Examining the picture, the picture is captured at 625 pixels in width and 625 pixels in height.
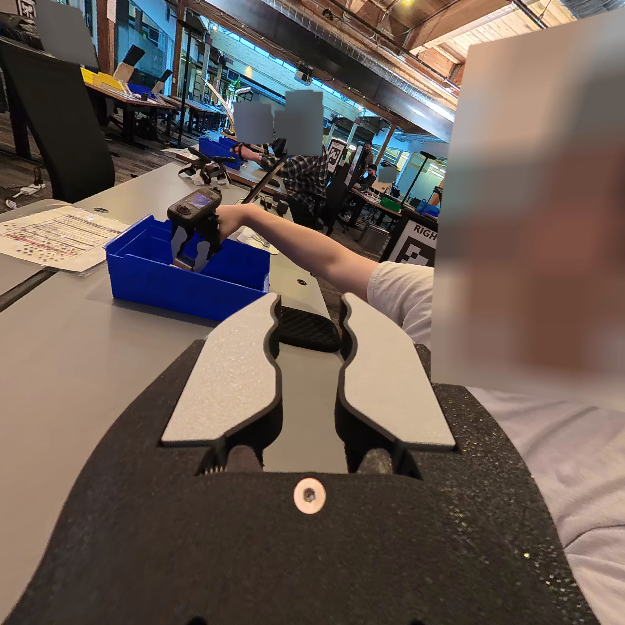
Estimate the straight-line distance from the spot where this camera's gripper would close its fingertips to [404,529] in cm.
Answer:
11.0

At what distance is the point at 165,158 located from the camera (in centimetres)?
434.3

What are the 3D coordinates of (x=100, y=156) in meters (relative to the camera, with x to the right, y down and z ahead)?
(-0.940, -0.693, 1.162)

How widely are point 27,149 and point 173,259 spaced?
3244mm

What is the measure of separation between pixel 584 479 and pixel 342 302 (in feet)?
1.086

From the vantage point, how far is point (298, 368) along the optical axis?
51.7cm

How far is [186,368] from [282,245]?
54.0cm

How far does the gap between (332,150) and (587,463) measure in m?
2.989

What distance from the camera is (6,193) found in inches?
73.69

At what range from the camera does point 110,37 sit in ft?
13.990

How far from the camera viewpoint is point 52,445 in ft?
0.911

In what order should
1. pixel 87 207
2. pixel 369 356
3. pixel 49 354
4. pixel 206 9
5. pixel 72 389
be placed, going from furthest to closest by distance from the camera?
1. pixel 206 9
2. pixel 87 207
3. pixel 49 354
4. pixel 72 389
5. pixel 369 356

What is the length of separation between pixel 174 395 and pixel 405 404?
6.4 centimetres

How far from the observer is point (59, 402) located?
12.26 inches

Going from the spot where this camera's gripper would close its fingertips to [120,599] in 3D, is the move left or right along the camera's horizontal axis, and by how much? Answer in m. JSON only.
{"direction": "left", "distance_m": 0.027}

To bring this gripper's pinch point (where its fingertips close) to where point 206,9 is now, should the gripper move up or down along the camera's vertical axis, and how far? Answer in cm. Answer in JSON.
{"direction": "up", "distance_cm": 559.3}

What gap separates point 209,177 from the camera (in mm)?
1491

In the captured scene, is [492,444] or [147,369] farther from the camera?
[147,369]

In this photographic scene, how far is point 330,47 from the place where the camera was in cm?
470.0

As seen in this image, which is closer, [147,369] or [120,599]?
[120,599]

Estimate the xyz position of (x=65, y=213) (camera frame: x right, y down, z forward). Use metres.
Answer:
(-0.607, -0.244, 0.644)

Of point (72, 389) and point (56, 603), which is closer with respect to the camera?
point (56, 603)

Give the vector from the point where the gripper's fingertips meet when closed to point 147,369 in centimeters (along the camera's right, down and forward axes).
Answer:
(-24.5, 9.3, 24.6)

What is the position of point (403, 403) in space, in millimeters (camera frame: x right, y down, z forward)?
(25, 25, 72)

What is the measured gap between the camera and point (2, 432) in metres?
0.270

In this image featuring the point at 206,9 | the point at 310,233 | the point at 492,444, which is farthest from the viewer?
the point at 206,9

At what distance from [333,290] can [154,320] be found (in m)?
2.263
